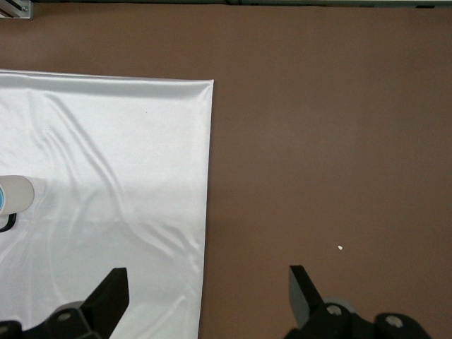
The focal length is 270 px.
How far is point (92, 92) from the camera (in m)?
0.62
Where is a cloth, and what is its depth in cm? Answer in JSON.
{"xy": [110, 150], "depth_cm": 62.2}
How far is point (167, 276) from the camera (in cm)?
62.5
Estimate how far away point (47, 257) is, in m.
0.64
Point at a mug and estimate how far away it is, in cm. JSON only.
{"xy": [16, 187], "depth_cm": 59.5}
